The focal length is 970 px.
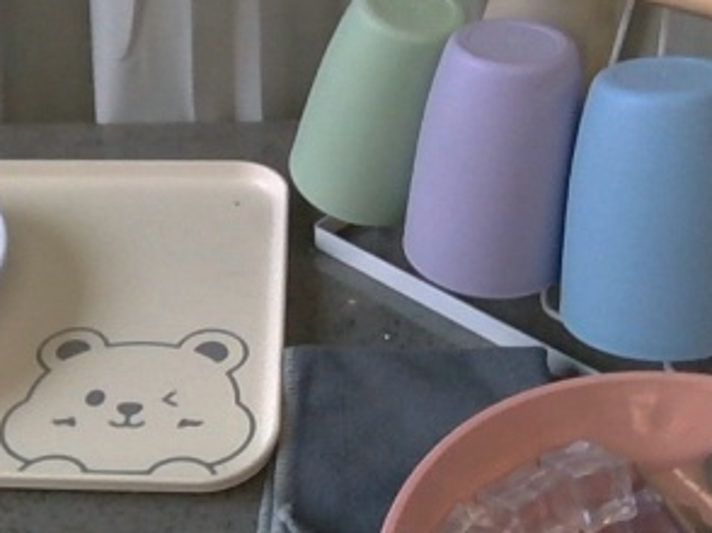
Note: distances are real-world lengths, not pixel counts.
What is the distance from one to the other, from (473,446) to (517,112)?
5.76 inches

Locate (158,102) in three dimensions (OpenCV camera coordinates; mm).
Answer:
(-141, -117, 676)

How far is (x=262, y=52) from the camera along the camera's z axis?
2.175 ft

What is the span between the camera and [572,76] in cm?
39.1

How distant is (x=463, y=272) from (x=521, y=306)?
84mm

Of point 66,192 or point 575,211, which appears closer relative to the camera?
point 575,211

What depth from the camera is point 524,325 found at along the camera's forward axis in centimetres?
49.2

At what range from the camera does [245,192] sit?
0.603m

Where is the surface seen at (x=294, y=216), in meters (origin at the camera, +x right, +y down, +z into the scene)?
(-0.038, -0.030, 0.583)

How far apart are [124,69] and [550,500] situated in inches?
18.13

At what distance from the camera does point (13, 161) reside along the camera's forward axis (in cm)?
63.5

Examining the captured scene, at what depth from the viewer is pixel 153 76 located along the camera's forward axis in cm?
66.1

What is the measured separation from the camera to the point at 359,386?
43.8 cm

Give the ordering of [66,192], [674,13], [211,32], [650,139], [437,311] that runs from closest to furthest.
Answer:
[650,139] → [674,13] → [437,311] → [66,192] → [211,32]

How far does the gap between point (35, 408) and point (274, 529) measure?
5.37 inches

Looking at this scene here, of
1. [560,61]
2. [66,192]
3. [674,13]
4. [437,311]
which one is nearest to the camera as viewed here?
[560,61]

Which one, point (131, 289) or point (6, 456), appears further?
point (131, 289)

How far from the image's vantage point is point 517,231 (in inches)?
16.33

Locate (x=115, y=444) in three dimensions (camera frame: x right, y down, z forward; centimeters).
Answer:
(-10.6, 7.8, 41.8)

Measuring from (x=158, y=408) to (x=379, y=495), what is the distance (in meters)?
0.114

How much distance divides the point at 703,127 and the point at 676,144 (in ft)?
0.035

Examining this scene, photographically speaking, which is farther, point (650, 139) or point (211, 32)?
point (211, 32)

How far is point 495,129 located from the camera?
39.3 cm
